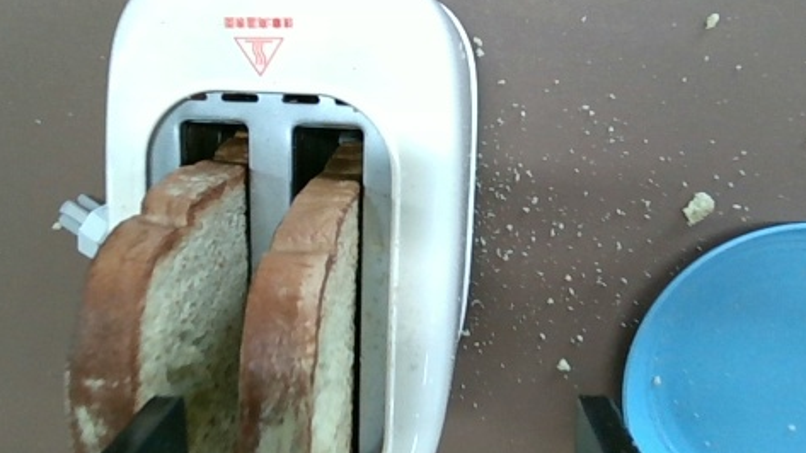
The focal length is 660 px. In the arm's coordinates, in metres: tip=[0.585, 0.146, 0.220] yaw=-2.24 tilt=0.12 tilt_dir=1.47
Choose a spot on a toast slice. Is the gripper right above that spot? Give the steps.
Toast slice: at (295, 384)
Going straight down, the gripper lands at: (416, 305)
Gap right in the picture ≈ -0.021 m
Gap up in the picture ≈ 0.009 m (measured parallel to the ground, though from here the point appears below the landing spot)
Picture right, in the arm's axes = (cos(yaw), sin(yaw)) = (cos(-2.24), sin(-2.24)) = (-0.620, -0.784)
Picture up, in the arm's axes = (-sin(yaw), cos(yaw)) = (0.784, -0.620)
Move = gap right × picture right + gap up × picture up = -0.021 × (-0.620, -0.784) + 0.009 × (0.784, -0.620) = (0.020, 0.011) m
New position = tip + move = (0.585, 0.146) + (0.020, 0.011) = (0.605, 0.157) m
Length of the move = √(0.020² + 0.011²) = 0.023 m
Lined up (within 0.02 m)? 0.023 ≥ 0.02, so no
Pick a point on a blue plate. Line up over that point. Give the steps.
Blue plate: at (796, 370)
Going straight down, the gripper lands at: (416, 305)
Gap right in the picture ≈ 0.202 m
Gap up in the picture ≈ -0.095 m
Picture right, in the arm's axes = (cos(yaw), sin(yaw)) = (cos(-2.24), sin(-2.24)) = (-0.620, -0.784)
Picture up, in the arm's axes = (-sin(yaw), cos(yaw)) = (0.784, -0.620)
Move = gap right × picture right + gap up × picture up = 0.202 × (-0.620, -0.784) + (-0.095) × (0.784, -0.620) = (-0.200, -0.099) m
New position = tip + move = (0.585, 0.146) + (-0.200, -0.099) = (0.385, 0.047) m
Length of the move = √((-0.200)² + (-0.099)²) = 0.223 m
Lined up to begin with (within 0.02 m)? 0.223 ≥ 0.02, so no
